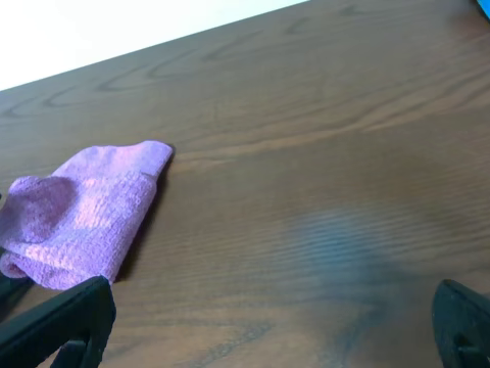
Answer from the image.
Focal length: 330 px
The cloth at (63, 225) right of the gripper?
nope
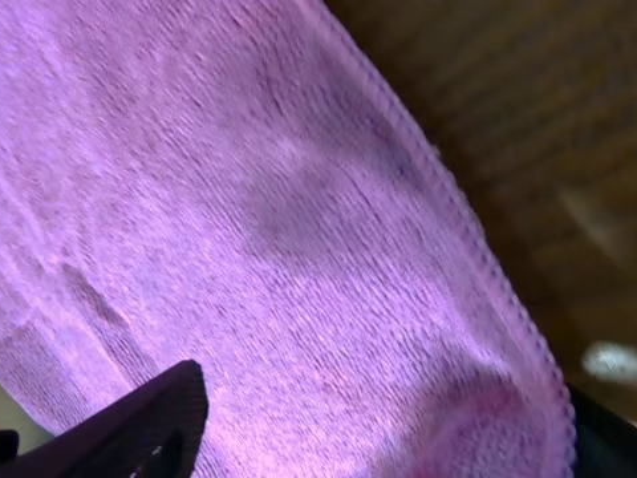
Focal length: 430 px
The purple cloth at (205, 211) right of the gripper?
nope
